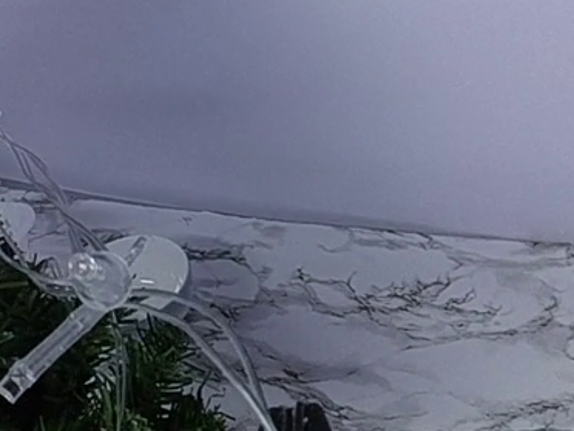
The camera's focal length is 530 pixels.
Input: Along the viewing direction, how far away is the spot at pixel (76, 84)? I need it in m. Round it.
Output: The depth is 0.61 metres.
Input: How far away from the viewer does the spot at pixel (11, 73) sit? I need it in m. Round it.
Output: Estimated at 0.64 metres.
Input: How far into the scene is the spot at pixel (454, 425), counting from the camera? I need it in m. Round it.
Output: About 0.36 metres from the camera.
